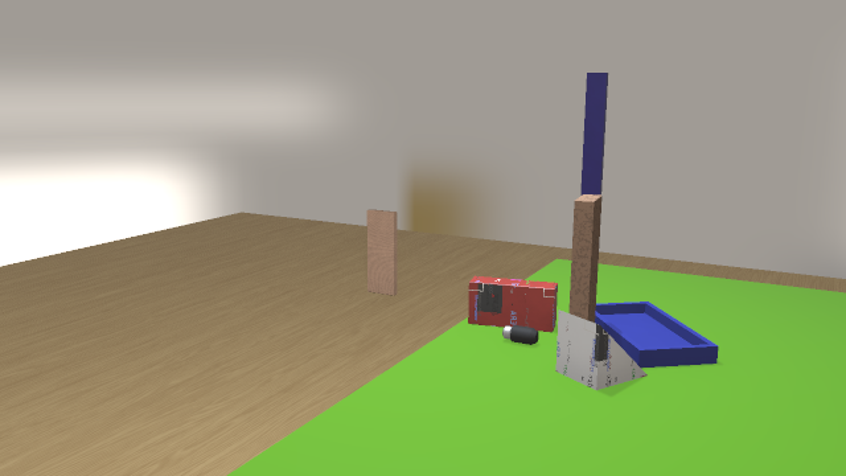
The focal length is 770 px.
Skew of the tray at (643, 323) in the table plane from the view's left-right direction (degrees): 81 degrees
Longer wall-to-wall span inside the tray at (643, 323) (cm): 18.8 centimetres
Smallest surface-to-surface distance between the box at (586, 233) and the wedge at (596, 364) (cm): 3.3 centimetres
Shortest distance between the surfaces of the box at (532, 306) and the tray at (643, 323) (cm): 4.8 centimetres
